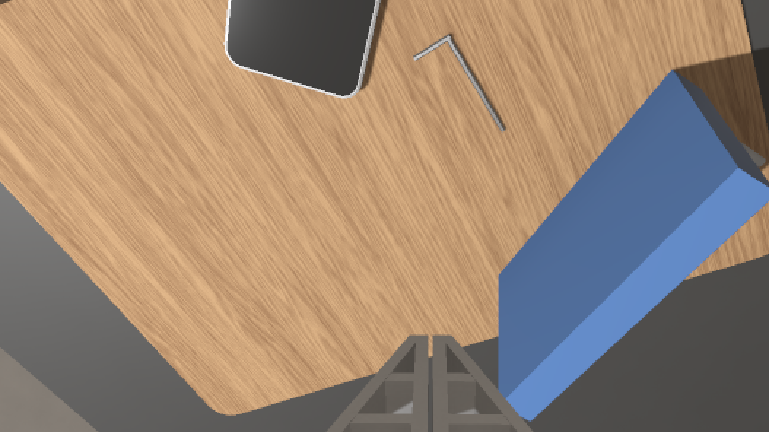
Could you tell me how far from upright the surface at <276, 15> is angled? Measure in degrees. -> 90
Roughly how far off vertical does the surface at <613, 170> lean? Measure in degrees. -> 0
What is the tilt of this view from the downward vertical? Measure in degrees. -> 32
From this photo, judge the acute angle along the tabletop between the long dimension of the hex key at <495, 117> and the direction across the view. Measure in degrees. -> 55
